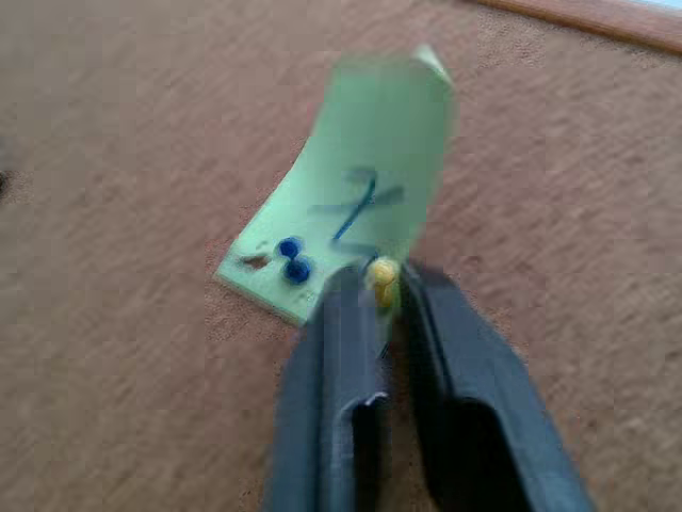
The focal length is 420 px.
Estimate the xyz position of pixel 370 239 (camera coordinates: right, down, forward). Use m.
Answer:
(0.010, -0.005, 0.116)

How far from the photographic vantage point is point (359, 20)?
0.541 ft

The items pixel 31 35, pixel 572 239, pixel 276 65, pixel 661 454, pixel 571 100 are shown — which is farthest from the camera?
pixel 31 35

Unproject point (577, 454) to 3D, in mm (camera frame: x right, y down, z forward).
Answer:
(51, 42, 87)

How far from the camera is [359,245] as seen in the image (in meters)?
0.116

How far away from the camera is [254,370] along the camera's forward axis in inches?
4.05

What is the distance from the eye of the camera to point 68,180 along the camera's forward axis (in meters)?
0.140

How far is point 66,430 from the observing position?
0.329 ft

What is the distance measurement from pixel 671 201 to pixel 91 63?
8.33 inches

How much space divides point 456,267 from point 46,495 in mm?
112

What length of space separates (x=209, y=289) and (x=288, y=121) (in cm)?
6.4

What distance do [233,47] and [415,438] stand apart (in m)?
0.155

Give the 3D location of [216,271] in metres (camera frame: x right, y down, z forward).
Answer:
(-0.033, 0.004, 0.118)

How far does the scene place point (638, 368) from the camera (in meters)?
0.094

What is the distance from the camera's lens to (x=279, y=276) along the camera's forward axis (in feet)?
0.375

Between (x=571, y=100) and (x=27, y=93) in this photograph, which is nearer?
(x=571, y=100)

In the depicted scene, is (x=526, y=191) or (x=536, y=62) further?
(x=536, y=62)

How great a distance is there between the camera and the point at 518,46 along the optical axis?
148 mm

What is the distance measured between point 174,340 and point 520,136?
4.64 inches

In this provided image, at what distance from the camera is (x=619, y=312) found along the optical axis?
0.101m

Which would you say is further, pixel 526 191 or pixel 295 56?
pixel 295 56

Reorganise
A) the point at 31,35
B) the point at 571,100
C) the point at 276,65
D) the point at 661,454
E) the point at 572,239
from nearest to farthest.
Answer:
the point at 661,454, the point at 572,239, the point at 571,100, the point at 276,65, the point at 31,35

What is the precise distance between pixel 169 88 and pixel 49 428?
0.120 meters
